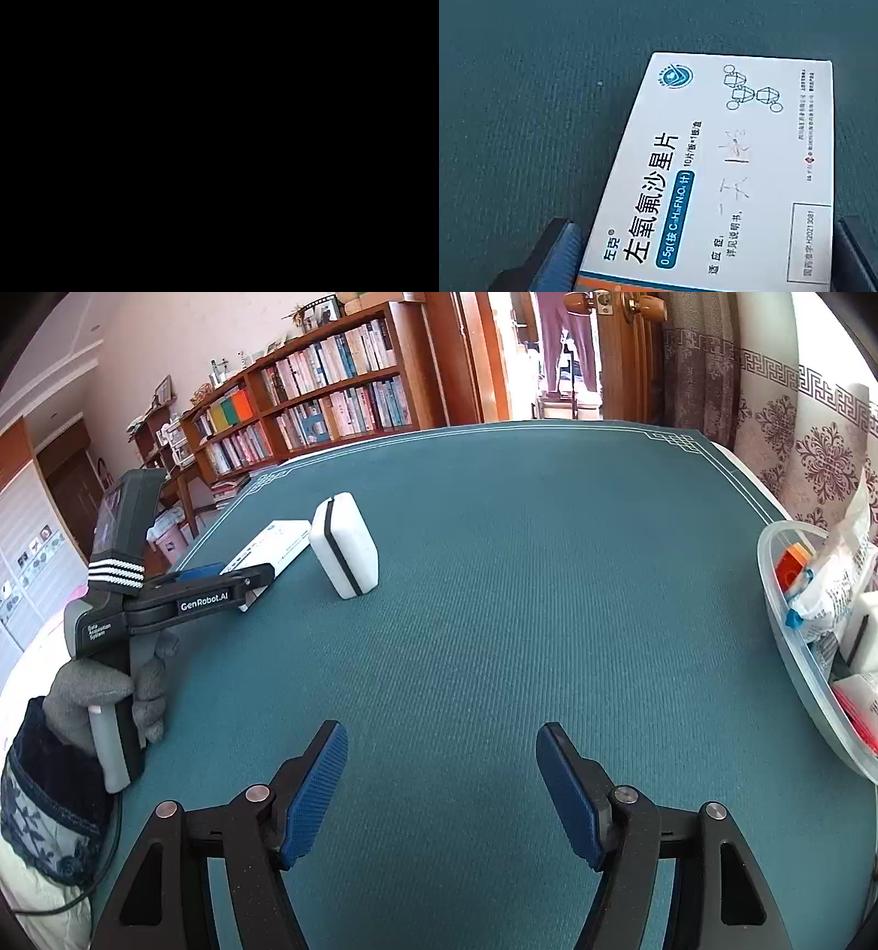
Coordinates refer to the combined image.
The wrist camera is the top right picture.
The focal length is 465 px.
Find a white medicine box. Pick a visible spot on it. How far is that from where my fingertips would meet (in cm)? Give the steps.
Where the fingertips would meet: pixel (709, 225), depth ~ 13.1 cm
White medicine box: pixel (717, 200), depth ~ 12.0 cm
Forward = object depth - fingertip depth = 12.0 - 13.1 = -1.1 cm
Right of the fingertips ~ 0.2 cm
Down from the fingertips ~ -1.0 cm
Total distance = sqrt(forward**2 + right**2 + down**2) = sqrt((-1.1)**2 + 0.2**2 + (-1.0)**2) = 1.5 cm
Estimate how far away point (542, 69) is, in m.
0.190
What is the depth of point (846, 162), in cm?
15.5
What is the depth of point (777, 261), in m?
0.108
